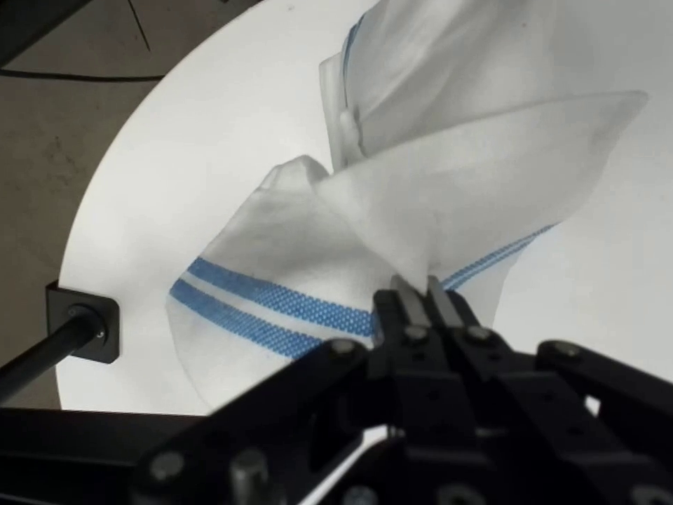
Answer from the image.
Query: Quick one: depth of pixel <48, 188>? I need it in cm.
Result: 149.5 centimeters
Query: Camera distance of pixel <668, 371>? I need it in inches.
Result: 17.7 inches
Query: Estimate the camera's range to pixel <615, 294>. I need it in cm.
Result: 43.9 centimeters
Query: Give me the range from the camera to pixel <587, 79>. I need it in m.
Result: 0.399 meters
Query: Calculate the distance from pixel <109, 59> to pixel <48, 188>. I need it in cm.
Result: 43.3 centimeters
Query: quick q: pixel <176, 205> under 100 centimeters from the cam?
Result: yes
